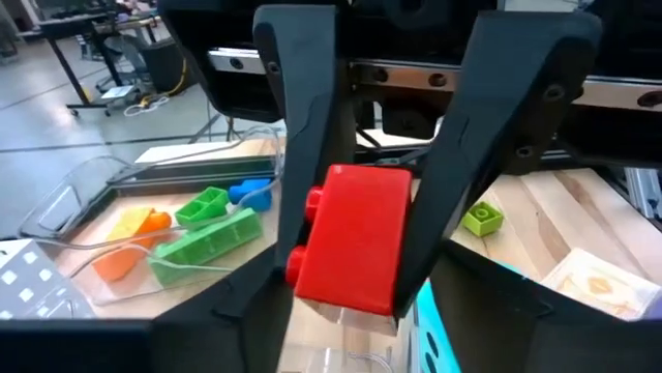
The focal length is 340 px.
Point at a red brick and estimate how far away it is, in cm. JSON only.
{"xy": [356, 238], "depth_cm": 6.9}
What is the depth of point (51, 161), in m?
3.035
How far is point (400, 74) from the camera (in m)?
0.114
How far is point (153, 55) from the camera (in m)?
4.098
